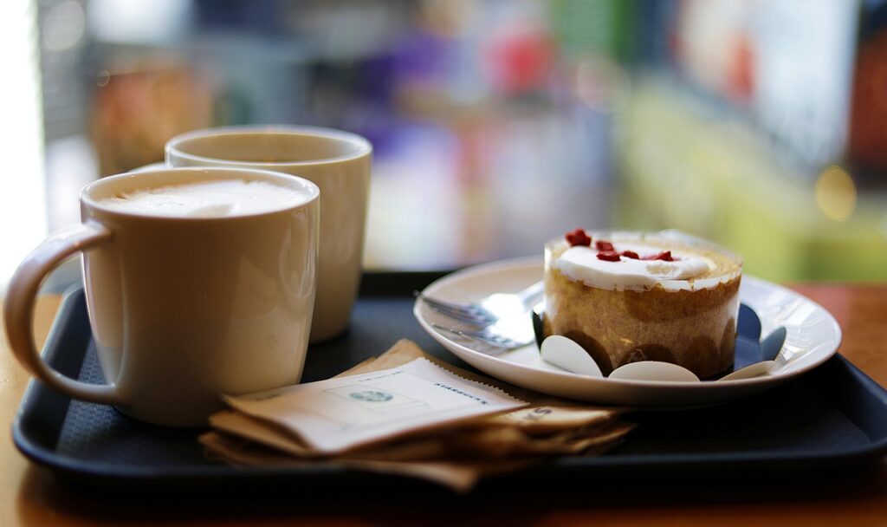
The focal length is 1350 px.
How distant is the white ceramic mug at column 319, row 167 from the metal fork at column 488, row 306, in cm? Approximately 10.8 cm
How distant is the slice of cake at column 643, row 298 from the stack of paper packet at column 410, row 421, in cm? Approximately 12.3 cm
How distant is the spot at pixel column 195, row 393 from the spot at pixel column 606, row 354, in cm? Approximately 16.8 cm
How distant is the spot at pixel column 271, row 328 from the spot at pixel column 841, row 431, in cm? Approximately 21.9 cm
Give me the depth of the stack of paper packet at column 410, row 421. (in cm) Approximately 47.4 cm
Give me the depth of the slice of cake. (in cm) Approximately 54.4 cm
Work out how far the metal fork at column 488, row 306 is from the camera's viewpoint. (in cm) Approximately 62.5 cm
